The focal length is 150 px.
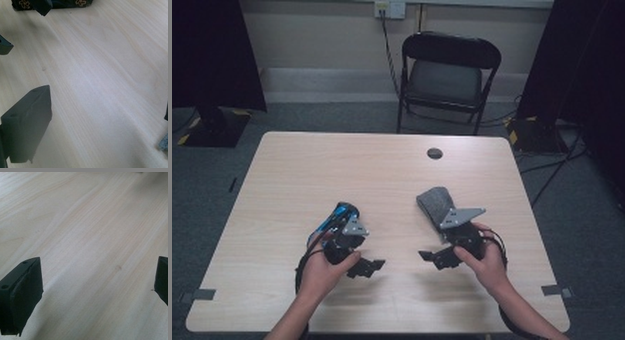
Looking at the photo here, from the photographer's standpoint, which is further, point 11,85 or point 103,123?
point 11,85

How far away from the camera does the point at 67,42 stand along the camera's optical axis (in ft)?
0.684

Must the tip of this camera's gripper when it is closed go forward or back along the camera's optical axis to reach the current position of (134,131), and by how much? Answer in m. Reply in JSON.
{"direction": "forward", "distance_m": 0.030}

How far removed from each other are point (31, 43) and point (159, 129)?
19.1 centimetres

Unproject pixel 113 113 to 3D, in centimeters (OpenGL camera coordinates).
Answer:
(3.0, -3.0, -15.2)

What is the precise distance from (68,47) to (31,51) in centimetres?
5.0

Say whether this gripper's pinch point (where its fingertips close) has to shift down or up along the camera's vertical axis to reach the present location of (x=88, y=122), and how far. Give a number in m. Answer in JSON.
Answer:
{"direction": "down", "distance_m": 0.031}

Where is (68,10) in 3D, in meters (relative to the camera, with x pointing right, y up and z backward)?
(-0.023, 0.117, -0.243)

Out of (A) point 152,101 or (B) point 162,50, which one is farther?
(B) point 162,50

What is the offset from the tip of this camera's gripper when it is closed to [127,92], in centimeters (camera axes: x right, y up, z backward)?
(3.0, -0.3, -5.1)

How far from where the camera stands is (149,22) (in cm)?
21.2

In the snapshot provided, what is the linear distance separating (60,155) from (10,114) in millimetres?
89

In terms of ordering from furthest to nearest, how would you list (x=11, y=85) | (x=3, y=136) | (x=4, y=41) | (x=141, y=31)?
(x=141, y=31)
(x=11, y=85)
(x=4, y=41)
(x=3, y=136)

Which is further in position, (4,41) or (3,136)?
(4,41)

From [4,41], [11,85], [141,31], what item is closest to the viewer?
[4,41]

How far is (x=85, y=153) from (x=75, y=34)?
0.504ft

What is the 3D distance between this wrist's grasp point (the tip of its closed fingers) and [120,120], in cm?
5.1

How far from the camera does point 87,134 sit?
0.478 feet

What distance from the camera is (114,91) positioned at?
0.164m

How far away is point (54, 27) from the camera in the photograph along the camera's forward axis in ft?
0.742

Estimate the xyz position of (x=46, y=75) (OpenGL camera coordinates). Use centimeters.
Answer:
(-4.4, 1.0, -18.6)

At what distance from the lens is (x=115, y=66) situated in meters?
0.181

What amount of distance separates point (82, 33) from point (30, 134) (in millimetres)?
170

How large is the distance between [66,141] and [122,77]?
0.295 feet

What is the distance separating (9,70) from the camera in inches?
7.70

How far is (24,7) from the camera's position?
252mm

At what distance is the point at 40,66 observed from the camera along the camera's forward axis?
0.635 ft
